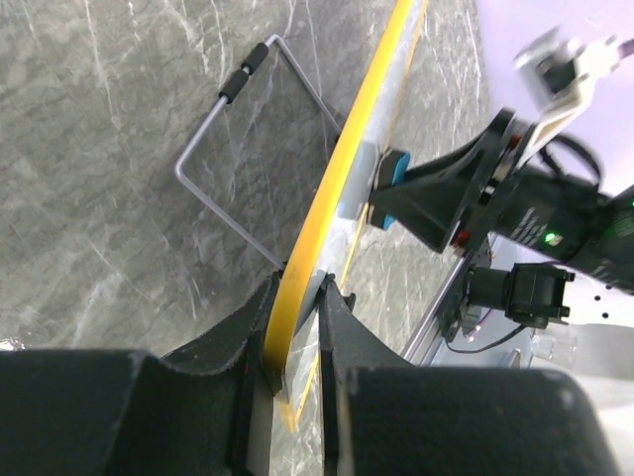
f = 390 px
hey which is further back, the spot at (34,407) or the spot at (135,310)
spot at (135,310)
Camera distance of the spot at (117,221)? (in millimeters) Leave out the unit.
228
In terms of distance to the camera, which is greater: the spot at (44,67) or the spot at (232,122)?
spot at (232,122)
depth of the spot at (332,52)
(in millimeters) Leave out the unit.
354
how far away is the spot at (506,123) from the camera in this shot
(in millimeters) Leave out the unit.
280
